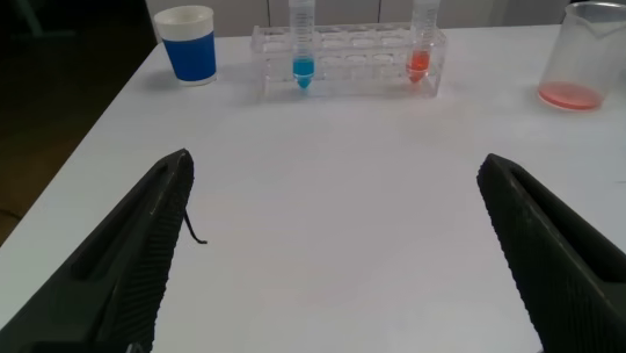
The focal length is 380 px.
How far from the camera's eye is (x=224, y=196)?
35.4 cm

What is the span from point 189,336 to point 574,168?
0.386 m

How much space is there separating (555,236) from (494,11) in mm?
1225

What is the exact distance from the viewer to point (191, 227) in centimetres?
32.7

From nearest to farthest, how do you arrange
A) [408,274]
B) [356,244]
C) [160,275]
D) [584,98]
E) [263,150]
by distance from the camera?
[160,275]
[408,274]
[356,244]
[263,150]
[584,98]

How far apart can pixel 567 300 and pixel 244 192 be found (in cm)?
30.7

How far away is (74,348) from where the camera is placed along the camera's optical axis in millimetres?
59

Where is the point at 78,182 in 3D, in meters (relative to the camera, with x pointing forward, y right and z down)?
(0.373, -0.240, 0.007)

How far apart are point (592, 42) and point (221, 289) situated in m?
0.454

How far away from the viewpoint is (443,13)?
1206 mm

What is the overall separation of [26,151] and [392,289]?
6.540 feet

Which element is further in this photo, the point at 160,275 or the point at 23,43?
the point at 23,43

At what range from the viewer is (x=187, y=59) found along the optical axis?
0.499 m

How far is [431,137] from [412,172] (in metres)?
0.069

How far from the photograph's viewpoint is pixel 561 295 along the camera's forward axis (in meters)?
0.079

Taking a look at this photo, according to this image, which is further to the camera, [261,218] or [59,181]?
[59,181]

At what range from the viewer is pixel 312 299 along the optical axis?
0.273 metres

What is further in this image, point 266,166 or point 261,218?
point 266,166

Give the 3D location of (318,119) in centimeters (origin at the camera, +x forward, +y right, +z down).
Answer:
(45.4, 0.6, -6.9)

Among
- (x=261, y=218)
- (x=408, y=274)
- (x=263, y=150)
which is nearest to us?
(x=408, y=274)

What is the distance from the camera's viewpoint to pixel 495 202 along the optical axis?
10.8 centimetres

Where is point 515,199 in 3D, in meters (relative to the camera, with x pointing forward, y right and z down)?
(0.099, 0.053, 0.006)

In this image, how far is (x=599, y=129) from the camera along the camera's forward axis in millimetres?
431
